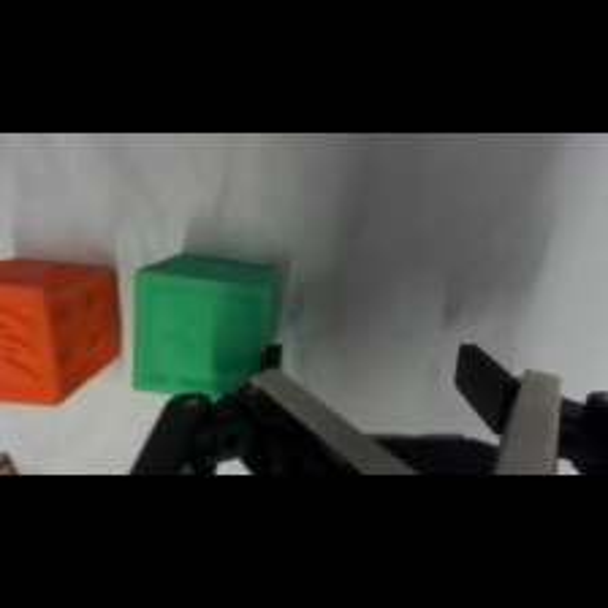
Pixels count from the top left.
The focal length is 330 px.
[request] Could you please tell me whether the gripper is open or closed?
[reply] The gripper is open.
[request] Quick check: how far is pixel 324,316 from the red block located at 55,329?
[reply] 12.3 cm.
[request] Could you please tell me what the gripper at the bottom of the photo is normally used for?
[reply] It is normally used for grasping and moving objects.
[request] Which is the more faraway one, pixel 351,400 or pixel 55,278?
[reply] Pixel 351,400.
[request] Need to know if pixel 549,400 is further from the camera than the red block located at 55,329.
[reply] No.
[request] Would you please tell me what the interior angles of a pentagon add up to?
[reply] The interior angles of a pentagon add up to 540 degrees.
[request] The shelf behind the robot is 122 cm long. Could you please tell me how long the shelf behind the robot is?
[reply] The shelf behind the robot is 122 cm long.
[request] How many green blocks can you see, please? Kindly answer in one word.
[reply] One
